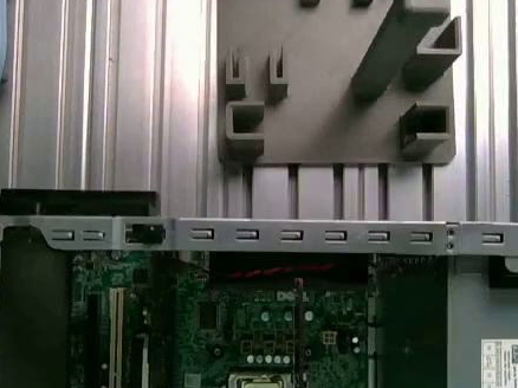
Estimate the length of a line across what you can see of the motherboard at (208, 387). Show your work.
Physical size ≈ 24.4 cm
Endpoints: (69, 387), (367, 387)
Apparent size = 367 − 69 = 298 px
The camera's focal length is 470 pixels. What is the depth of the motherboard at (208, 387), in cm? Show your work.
Distance = focal length × physical size / apparent size = 470 × 24.4 / 298 = 38.5 cm
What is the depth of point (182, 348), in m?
0.385
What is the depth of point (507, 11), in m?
0.423
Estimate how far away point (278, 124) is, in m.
0.403
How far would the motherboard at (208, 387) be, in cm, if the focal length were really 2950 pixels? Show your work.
Distance = focal length × physical size / apparent size = 2950 × 24.4 / 298 = 241.5 cm
